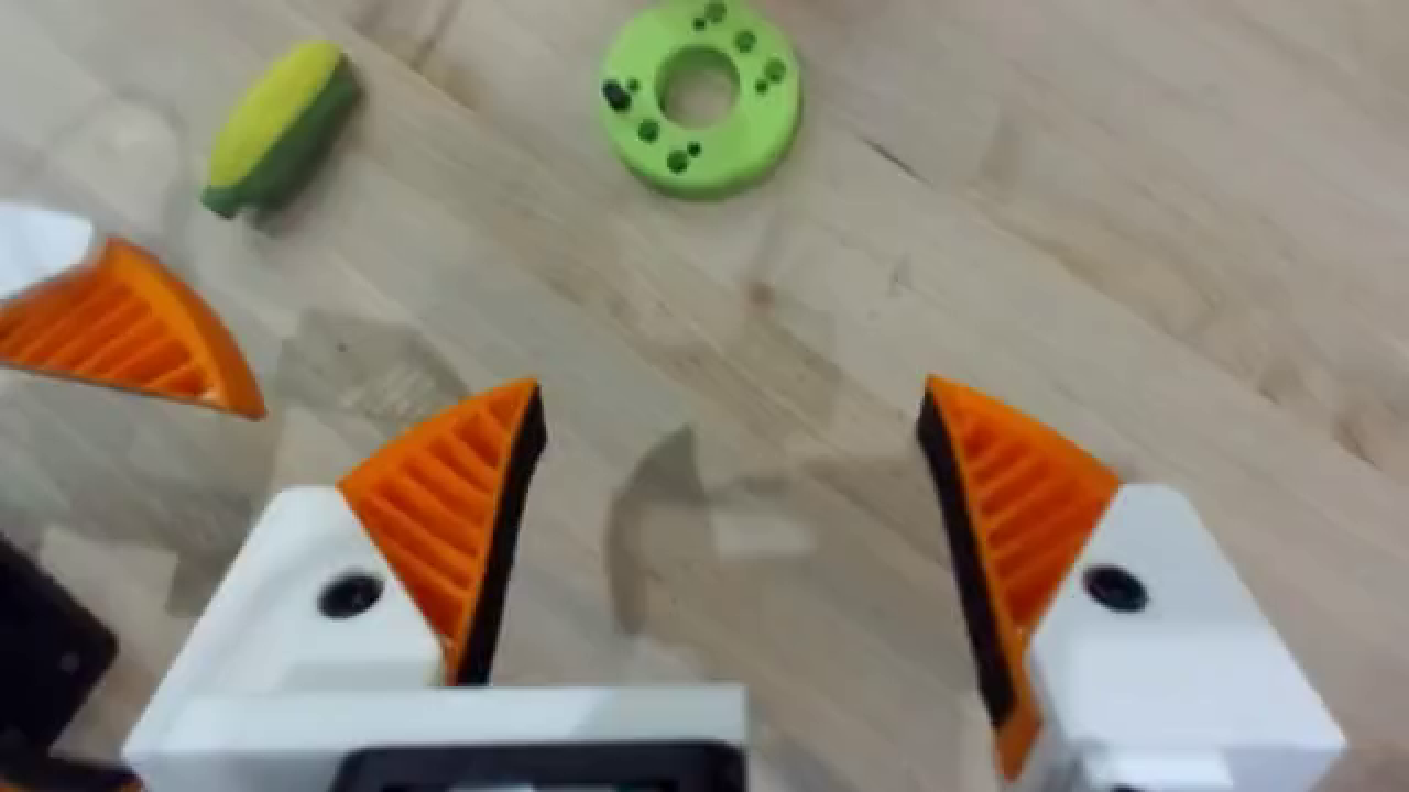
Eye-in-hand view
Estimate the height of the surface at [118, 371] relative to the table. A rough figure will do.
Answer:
158 mm.
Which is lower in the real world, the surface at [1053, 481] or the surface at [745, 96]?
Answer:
The surface at [745, 96].
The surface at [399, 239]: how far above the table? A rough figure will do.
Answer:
0 mm.
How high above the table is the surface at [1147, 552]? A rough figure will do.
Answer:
249 mm.
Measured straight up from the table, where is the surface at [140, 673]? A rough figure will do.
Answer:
0 mm.
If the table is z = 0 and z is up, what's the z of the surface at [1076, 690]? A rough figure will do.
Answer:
264 mm.
